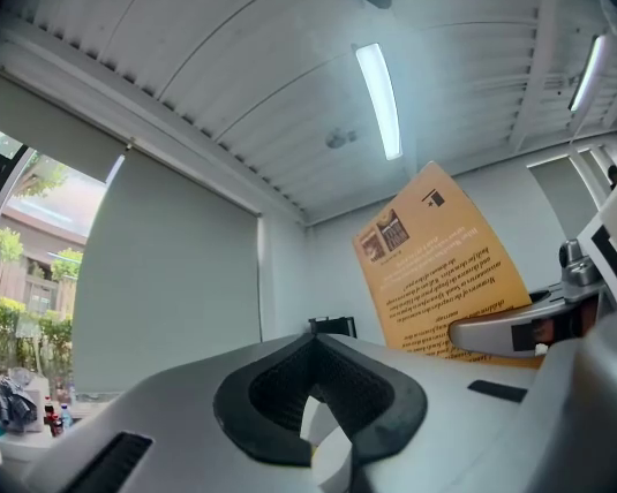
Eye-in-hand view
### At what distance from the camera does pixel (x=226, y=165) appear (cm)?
approximately 178.0 centimeters

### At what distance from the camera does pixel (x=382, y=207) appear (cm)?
approximately 289.7 centimeters

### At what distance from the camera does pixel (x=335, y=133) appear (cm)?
approximately 146.0 centimeters

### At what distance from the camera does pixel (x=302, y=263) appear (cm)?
approximately 291.3 centimeters

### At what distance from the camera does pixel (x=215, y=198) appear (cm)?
approximately 191.9 centimeters

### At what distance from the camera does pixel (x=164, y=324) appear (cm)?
approximately 108.0 centimeters

